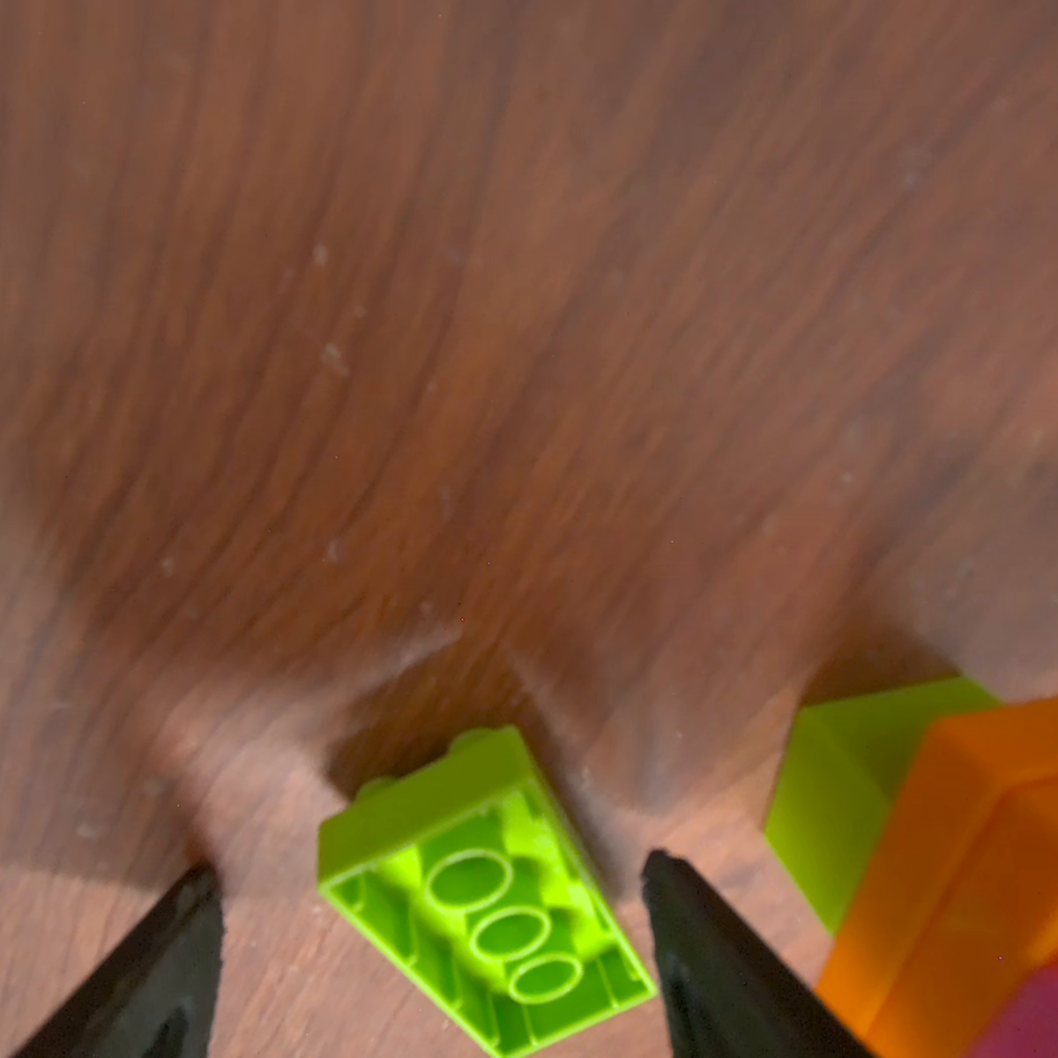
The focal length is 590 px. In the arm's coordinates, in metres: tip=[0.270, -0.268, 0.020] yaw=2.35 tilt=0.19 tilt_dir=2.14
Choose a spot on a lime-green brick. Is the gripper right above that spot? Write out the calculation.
Lime-green brick: pixel (488, 906)
Spot straight below the gripper: (442, 880)
Error right in the image ≈ 0.006 m
Error up in the image ≈ -0.002 m
Image right, in the arm's axes = (cos(yaw), sin(yaw)) = (cos(2.35), sin(2.35)) = (-0.703, 0.711)
Image up, in the arm's axes = (-sin(yaw), cos(yaw)) = (-0.711, -0.703)
Move = error right × image right + error up × image up = 0.006 × (-0.703, 0.711) + (-0.002) × (-0.711, -0.703) = (-0.003, 0.006) m
New position = tip + move = (0.270, -0.268) + (-0.003, 0.006) = (0.267, -0.262) m
Length of the move = √((-0.003)² + 0.006²) = 0.007 m
Lined up (within 0.02 m)? 0.007 < 0.02, so yes
